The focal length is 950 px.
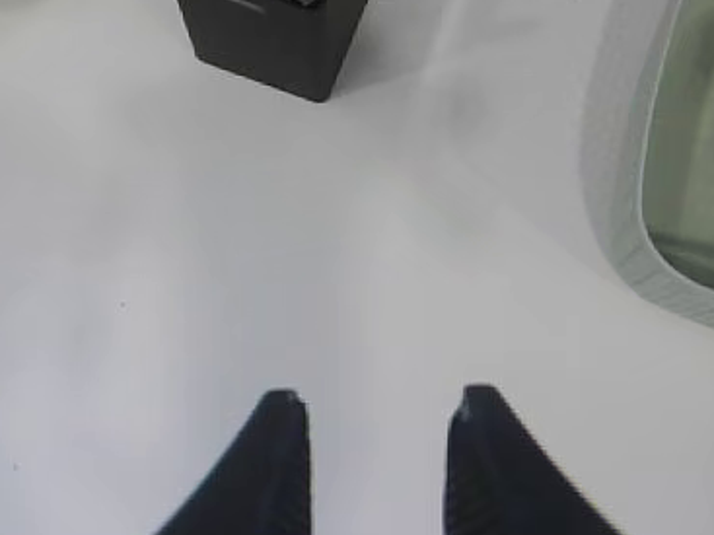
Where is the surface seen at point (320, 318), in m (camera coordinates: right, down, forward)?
(-0.018, 0.025, 0.468)

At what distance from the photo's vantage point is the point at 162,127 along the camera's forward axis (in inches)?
19.33

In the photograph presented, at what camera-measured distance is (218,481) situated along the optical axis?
0.312ft

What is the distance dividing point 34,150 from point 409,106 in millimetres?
193

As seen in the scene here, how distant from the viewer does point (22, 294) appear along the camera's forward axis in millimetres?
472

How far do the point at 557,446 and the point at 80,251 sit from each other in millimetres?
249

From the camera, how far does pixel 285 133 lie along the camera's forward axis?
490mm

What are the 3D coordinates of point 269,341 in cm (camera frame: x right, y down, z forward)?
(-4.2, 3.6, 46.5)

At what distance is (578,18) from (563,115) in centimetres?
5.7

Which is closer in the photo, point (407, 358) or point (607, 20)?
point (407, 358)

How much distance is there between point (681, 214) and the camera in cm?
47.5

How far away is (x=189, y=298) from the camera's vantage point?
47.0cm

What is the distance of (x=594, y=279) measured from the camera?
0.47 metres

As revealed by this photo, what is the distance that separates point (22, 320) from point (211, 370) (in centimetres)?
9.5

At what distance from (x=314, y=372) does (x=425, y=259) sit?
0.255ft

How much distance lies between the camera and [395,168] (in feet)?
1.59

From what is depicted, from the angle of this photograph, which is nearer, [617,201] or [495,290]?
[617,201]

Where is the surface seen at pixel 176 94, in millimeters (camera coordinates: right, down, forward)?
(-94, -90, 495)

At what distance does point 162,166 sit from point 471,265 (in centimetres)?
16.4

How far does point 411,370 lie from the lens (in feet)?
1.51

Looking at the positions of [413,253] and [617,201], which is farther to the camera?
[413,253]
